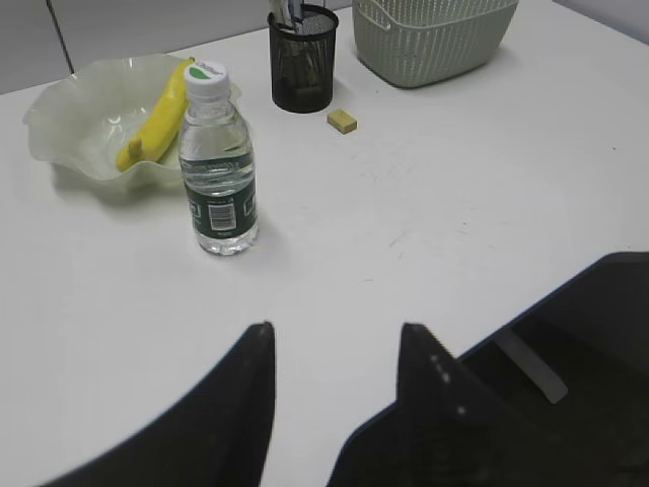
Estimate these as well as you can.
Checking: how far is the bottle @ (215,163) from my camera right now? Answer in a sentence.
The camera is separated from the bottle @ (215,163) by 37.8 cm.

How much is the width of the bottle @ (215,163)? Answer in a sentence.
The bottle @ (215,163) is approximately 5.6 cm in width.

